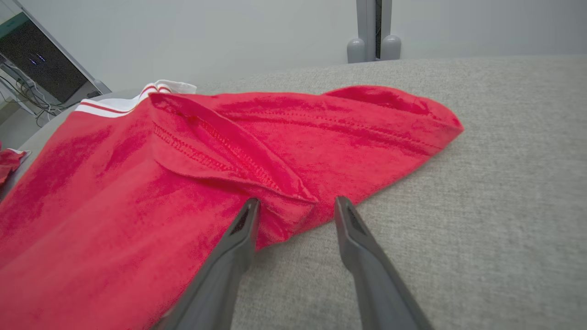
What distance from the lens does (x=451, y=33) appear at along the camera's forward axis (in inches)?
11.51

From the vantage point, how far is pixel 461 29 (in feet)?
0.941

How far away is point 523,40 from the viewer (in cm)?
25.4

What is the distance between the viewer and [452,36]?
0.291m
